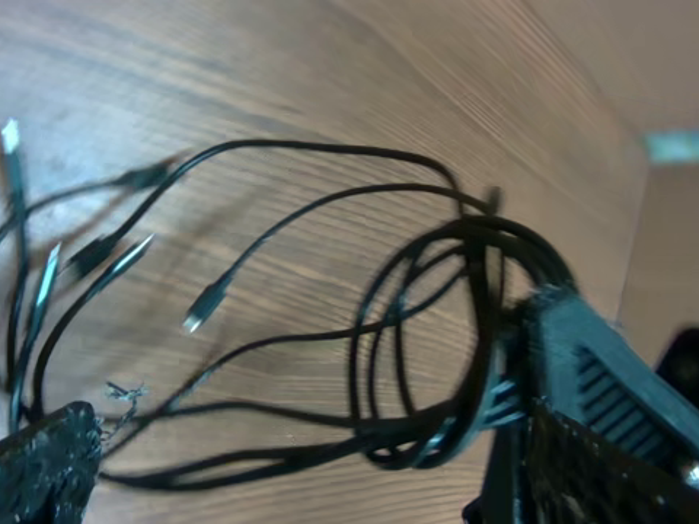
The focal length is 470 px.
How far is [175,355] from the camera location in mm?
330

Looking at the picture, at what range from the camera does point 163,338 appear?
323mm

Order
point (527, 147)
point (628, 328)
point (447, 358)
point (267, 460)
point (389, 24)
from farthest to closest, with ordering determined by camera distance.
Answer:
point (628, 328)
point (527, 147)
point (447, 358)
point (389, 24)
point (267, 460)

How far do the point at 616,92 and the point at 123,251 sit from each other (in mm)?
713

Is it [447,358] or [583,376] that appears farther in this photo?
[447,358]

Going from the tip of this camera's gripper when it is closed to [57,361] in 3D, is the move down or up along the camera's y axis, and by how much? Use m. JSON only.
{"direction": "down", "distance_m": 0.028}

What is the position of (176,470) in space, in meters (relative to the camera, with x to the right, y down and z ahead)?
(-0.127, 0.154, 0.339)

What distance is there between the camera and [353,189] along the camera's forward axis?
1.379ft

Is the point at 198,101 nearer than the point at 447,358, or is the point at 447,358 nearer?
the point at 198,101

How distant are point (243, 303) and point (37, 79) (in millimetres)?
197

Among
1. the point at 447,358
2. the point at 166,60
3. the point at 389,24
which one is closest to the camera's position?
the point at 166,60

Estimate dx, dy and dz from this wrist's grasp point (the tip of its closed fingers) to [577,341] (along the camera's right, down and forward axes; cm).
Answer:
(7.1, -1.2, 4.1)

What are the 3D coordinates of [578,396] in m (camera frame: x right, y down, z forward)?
(0.064, 0.038, 0.136)

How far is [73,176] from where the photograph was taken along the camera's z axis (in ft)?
0.908

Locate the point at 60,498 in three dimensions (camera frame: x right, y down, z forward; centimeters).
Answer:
(-5.1, 4.2, 8.0)

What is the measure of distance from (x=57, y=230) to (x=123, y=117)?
0.082 m

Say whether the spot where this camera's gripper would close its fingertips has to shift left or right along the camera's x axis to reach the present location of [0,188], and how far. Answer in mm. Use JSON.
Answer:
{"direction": "left", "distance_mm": 190}

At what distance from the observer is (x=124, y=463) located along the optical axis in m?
0.314

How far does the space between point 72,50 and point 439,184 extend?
344mm

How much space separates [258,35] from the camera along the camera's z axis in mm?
347

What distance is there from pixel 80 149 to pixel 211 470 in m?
0.250

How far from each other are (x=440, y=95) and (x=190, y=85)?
0.866ft

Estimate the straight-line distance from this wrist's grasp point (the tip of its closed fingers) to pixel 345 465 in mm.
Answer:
388

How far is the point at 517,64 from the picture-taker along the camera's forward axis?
1.850 feet

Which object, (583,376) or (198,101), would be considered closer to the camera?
(583,376)

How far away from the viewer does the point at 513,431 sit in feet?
0.478

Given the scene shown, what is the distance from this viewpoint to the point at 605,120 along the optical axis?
2.371 ft
